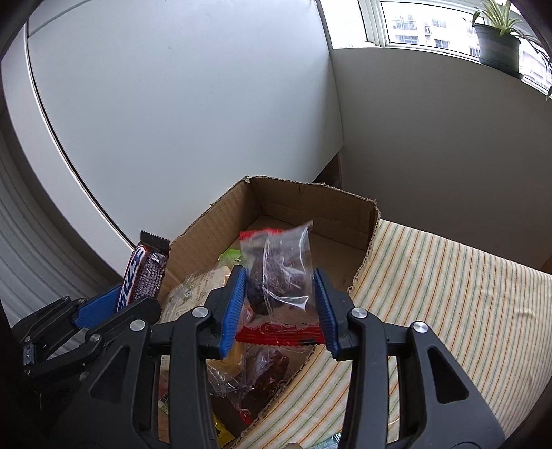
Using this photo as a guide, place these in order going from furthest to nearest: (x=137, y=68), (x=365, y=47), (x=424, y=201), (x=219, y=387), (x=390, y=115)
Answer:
(x=424, y=201) > (x=390, y=115) > (x=365, y=47) > (x=137, y=68) > (x=219, y=387)

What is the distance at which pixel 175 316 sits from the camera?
143mm

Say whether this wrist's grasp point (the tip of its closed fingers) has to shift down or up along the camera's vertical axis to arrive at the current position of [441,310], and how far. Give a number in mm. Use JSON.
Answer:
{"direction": "down", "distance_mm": 47}

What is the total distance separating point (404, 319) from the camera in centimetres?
14.6

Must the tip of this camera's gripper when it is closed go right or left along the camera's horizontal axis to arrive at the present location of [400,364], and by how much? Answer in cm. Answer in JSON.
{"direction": "right", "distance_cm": 4.6}

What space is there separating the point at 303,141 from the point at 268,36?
25.1 cm

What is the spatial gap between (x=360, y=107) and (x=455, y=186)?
36.7cm

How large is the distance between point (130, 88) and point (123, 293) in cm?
21.5

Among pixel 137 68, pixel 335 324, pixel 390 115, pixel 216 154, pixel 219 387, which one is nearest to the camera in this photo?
pixel 335 324

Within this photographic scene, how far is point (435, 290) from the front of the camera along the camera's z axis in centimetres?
15.2

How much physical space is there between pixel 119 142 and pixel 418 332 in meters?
0.29

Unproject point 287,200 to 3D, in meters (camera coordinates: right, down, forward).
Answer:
(0.012, -0.021, 0.241)

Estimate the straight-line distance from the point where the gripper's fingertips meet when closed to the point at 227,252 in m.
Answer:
0.13

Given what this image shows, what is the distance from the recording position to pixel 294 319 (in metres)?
0.10

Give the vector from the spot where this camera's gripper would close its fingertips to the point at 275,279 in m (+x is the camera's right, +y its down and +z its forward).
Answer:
(-0.002, -0.008, -0.031)

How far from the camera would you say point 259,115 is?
338mm

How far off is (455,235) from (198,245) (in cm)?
77.0

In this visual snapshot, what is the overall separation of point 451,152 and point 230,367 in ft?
2.12

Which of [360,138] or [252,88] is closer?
[252,88]

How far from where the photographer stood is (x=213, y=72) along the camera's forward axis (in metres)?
0.24

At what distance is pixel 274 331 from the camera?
99 mm

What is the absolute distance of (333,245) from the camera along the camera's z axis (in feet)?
0.73

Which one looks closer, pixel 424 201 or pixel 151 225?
pixel 151 225

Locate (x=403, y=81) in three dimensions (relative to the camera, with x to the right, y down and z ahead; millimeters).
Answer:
(318, -344, 384)

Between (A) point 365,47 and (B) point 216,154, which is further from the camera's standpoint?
(A) point 365,47

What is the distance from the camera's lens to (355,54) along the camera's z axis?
40.7cm

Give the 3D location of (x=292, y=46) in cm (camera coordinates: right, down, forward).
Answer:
(3.2, -35.8, 33.7)
